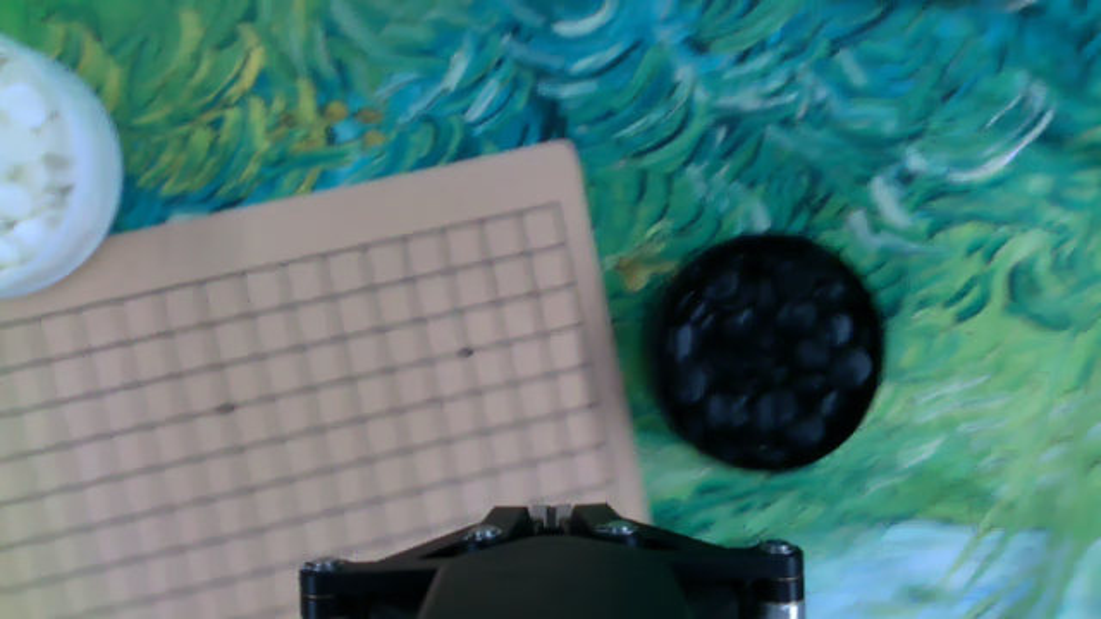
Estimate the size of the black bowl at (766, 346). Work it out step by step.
True size ≈ 12.7 cm
Edge pixels: (767, 236), (767, 468)
Size in pixels = 468 − 236 = 232 px
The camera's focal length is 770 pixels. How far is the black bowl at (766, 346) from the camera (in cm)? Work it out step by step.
Depth = focal length × true size ÷ size in pixels = 770 × 12.7 ÷ 232 = 42.2 cm
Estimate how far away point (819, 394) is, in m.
0.432
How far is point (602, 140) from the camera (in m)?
0.450
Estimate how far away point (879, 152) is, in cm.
46.2
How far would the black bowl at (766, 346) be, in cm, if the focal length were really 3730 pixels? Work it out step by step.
Depth = focal length × true size ÷ size in pixels = 3730 × 12.7 ÷ 232 = 204.2 cm
